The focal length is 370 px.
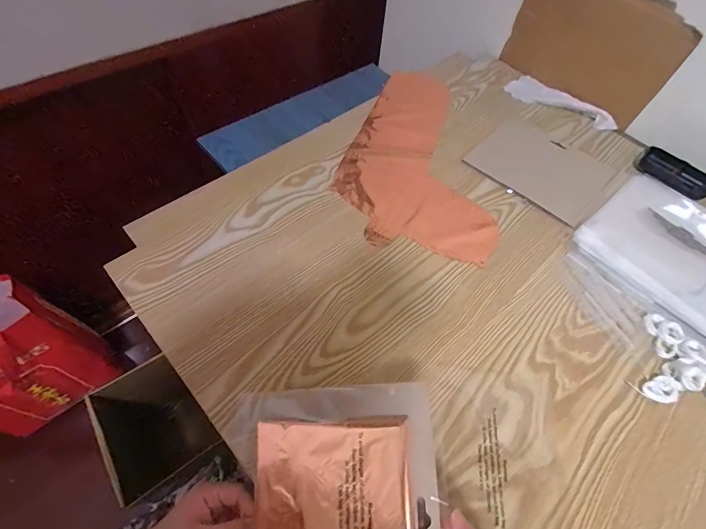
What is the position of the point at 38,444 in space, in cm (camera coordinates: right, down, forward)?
(-90.5, 51.6, 104.9)

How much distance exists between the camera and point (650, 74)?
610mm

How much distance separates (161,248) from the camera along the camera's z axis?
0.457 meters

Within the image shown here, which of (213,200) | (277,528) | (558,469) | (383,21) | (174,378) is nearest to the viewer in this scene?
(277,528)

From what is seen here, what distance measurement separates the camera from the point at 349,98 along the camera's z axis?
2.205ft

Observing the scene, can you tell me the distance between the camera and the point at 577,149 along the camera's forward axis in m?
0.639

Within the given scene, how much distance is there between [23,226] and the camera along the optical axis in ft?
2.361

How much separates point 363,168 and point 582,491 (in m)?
0.474

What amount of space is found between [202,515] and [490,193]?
1.746ft

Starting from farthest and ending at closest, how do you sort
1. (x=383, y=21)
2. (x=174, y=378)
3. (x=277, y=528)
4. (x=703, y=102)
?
(x=383, y=21) > (x=174, y=378) > (x=703, y=102) > (x=277, y=528)

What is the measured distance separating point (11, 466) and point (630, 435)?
1.452 meters

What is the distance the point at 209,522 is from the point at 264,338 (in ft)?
0.555

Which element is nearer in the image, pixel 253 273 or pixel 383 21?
pixel 253 273

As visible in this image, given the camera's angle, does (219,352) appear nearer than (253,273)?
Yes

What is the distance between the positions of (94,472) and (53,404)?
272 mm

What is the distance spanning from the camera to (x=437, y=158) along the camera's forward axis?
597 mm

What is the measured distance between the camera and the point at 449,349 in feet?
1.362

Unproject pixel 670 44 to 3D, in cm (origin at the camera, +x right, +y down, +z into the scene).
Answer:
(50.1, -34.7, 57.7)

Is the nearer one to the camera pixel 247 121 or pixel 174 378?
pixel 247 121

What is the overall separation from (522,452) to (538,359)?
105 mm

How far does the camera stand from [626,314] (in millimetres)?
454

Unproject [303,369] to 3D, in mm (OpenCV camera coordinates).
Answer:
(-53, 112, 389)

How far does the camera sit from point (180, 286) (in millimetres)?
427
